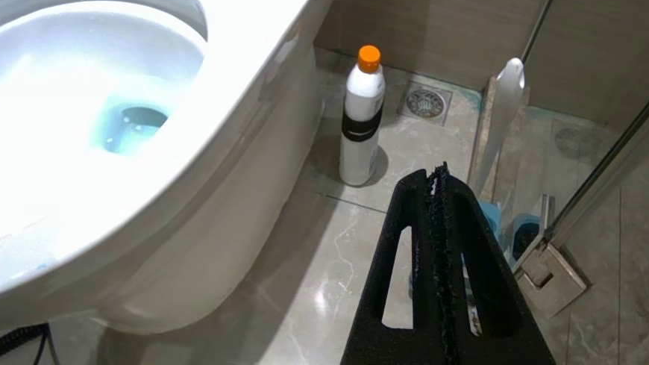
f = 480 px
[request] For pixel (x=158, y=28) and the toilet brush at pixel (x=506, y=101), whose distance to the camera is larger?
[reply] Pixel (x=158, y=28)
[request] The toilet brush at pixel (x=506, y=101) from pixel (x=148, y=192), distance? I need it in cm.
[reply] 33.8 centimetres
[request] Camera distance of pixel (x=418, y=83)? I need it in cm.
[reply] 102.5 centimetres
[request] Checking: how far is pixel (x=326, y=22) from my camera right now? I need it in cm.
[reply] 102.5 centimetres
